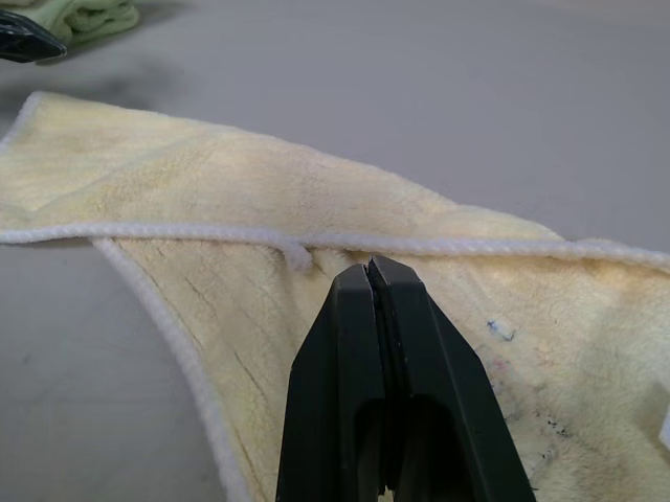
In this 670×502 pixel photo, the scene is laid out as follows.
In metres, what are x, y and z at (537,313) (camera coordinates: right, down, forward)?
(0.090, 0.027, 0.179)

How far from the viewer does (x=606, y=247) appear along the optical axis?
0.627 ft

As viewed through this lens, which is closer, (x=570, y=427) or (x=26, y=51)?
(x=570, y=427)

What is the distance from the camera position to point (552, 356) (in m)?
0.166

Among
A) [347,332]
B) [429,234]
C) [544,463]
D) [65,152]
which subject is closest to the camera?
[347,332]

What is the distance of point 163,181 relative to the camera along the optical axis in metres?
0.260

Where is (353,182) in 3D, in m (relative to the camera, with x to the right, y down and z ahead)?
(0.013, -0.039, 0.237)

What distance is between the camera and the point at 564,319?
0.577 ft

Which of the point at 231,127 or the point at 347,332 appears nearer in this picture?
the point at 347,332

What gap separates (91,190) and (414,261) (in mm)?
201

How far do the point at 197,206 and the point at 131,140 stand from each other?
0.096m

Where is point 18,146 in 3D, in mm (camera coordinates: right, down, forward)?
(-226, -75, 294)

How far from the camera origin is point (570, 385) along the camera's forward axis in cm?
15.8

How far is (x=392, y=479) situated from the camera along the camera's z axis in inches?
2.57

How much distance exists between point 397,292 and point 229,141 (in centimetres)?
23.4

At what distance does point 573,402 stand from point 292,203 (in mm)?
161

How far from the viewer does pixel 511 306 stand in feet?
0.595

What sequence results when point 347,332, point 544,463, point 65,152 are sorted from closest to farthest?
point 347,332 → point 544,463 → point 65,152

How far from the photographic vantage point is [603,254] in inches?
7.47

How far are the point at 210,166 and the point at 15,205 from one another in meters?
0.125

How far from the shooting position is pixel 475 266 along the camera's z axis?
0.643 feet

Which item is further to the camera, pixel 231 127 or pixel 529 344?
pixel 231 127
